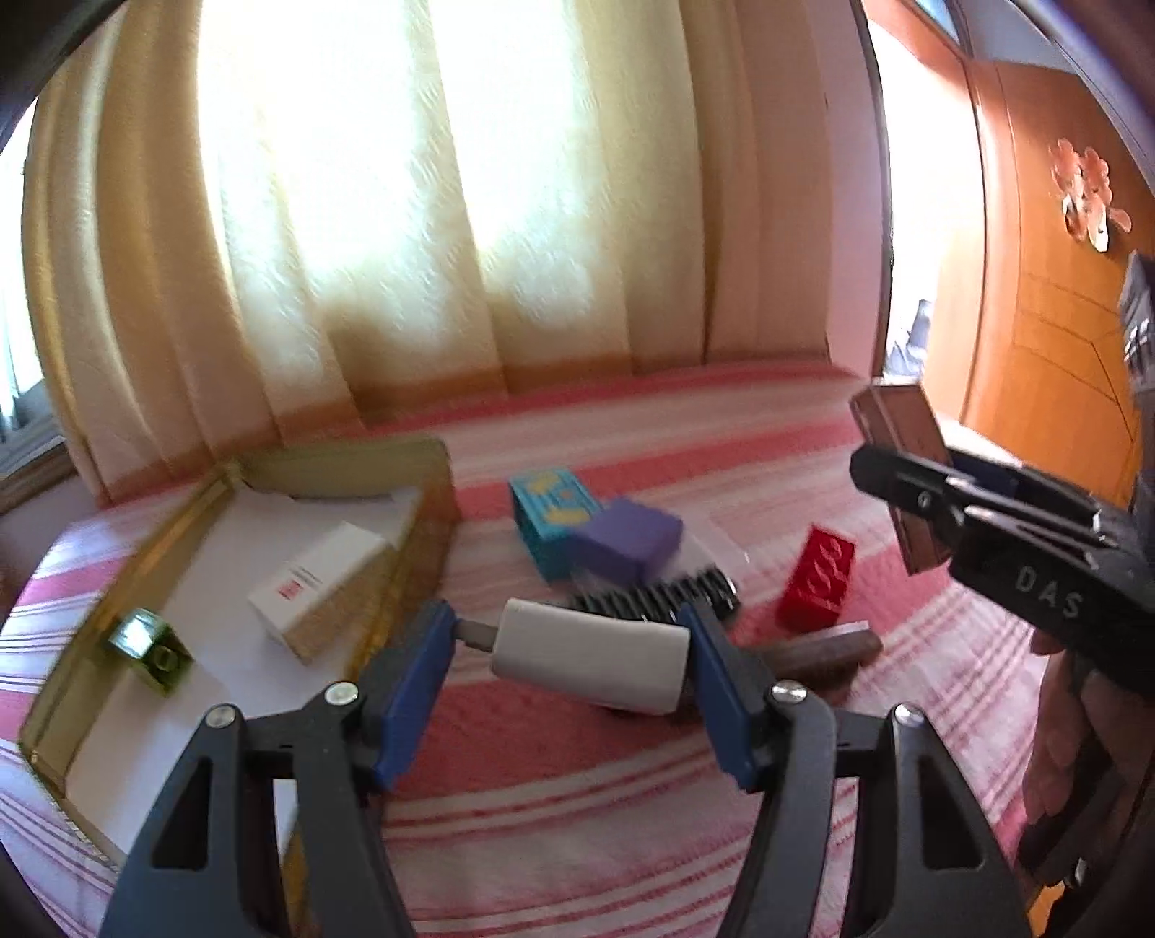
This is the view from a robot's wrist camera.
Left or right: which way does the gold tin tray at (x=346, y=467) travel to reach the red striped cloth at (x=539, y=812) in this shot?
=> right
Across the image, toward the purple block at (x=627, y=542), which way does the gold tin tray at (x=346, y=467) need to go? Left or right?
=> right
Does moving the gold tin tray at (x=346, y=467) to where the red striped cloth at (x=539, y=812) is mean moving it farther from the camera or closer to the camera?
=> closer
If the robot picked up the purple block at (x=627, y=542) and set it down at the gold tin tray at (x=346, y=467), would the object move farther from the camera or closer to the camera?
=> farther
